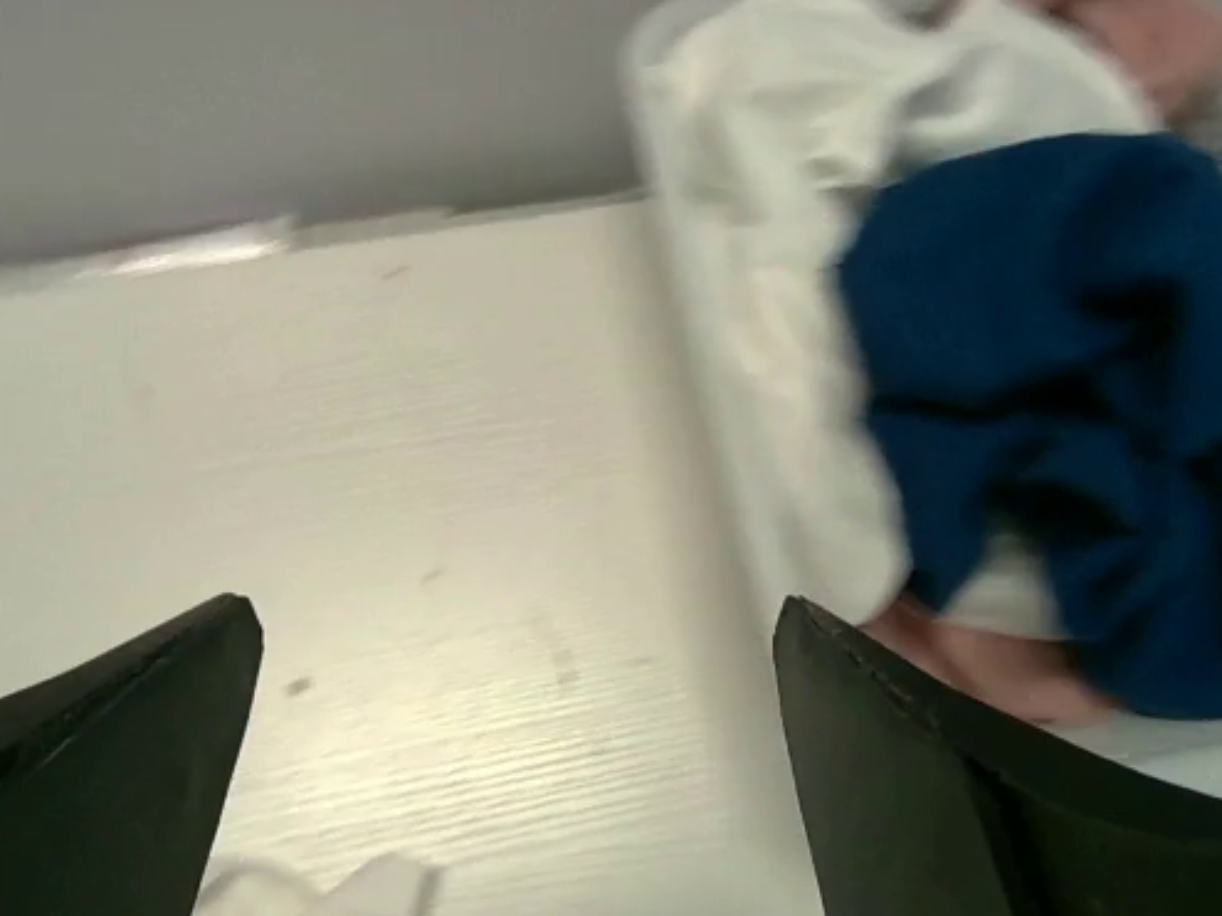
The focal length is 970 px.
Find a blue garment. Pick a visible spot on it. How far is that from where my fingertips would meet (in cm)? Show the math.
Where the fingertips would meet: pixel (515, 624), depth: about 14.9 cm
Blue garment: pixel (1107, 371), depth: about 29.7 cm
Forward = object depth - fingertip depth = 29.7 - 14.9 = 14.8 cm
Right of the fingertips: about 17.7 cm
Down from the fingertips: about -6.1 cm
Straight-line distance = sqrt(forward^2 + right^2 + down^2) = sqrt(14.8^2 + 17.7^2 + (-6.1)^2) = 23.9 cm
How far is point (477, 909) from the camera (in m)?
0.376
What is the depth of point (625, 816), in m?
0.389
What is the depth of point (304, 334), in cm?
46.3
